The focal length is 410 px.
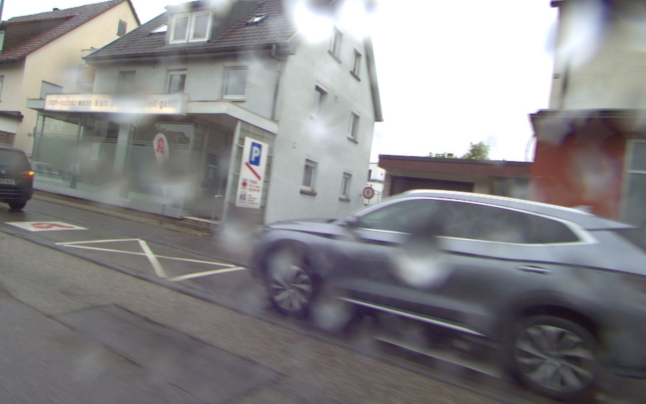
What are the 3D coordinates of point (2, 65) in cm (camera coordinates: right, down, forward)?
(-1751, -716, 2127)

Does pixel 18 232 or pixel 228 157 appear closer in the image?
pixel 18 232

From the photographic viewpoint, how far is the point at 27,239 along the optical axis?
738cm

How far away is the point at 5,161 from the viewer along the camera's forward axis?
999 cm

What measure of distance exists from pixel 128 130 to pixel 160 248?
6991mm

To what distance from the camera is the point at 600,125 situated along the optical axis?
7.47m

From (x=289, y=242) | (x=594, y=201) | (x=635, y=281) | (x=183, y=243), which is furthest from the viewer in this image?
(x=183, y=243)

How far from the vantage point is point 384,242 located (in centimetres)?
443

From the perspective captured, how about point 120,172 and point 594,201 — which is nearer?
point 594,201

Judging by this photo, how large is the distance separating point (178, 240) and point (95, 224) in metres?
2.54

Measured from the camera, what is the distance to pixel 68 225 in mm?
9384

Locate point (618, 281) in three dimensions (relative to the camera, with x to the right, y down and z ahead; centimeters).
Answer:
(244, 63, 354)

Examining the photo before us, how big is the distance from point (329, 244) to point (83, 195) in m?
12.8

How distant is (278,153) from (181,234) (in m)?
4.57

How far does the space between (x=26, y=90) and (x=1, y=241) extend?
17.8m

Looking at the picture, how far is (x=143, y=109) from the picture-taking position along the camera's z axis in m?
12.1

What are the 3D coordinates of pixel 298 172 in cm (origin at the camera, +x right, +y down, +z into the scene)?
(-90, -102, 1487)

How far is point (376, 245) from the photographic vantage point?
4446 mm

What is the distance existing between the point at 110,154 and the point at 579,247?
13.9m

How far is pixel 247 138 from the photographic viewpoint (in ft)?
39.1

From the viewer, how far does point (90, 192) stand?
45.7 ft

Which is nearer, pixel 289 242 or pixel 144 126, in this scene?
pixel 289 242

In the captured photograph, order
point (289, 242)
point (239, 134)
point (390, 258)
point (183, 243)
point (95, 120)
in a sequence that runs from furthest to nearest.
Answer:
point (95, 120), point (239, 134), point (183, 243), point (289, 242), point (390, 258)
